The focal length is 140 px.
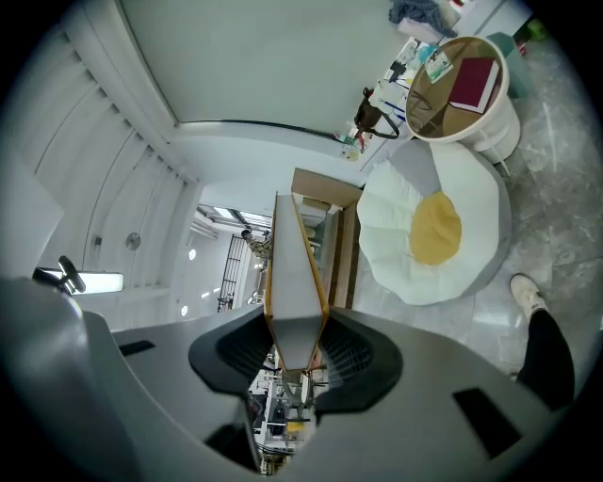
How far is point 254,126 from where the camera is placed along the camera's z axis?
1459mm

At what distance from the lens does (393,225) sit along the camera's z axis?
0.947m

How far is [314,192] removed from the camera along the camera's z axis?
2536mm

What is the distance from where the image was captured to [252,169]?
6.913 feet

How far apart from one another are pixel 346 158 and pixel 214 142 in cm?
176.5

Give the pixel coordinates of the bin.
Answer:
(457, 120)

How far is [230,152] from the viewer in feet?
5.672

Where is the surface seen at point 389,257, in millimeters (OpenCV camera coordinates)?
(614, 119, 898)

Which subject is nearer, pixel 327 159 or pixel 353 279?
pixel 327 159

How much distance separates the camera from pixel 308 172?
6.607 feet

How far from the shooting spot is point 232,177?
2361mm

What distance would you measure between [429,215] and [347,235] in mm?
2020

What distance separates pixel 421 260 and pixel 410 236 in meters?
0.226

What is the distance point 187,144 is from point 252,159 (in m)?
1.043

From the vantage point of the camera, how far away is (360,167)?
171.7cm

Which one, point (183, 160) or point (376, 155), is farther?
point (183, 160)

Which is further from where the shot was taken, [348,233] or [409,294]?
[348,233]

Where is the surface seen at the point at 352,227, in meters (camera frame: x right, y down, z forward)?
(0.959, -0.242, 2.560)
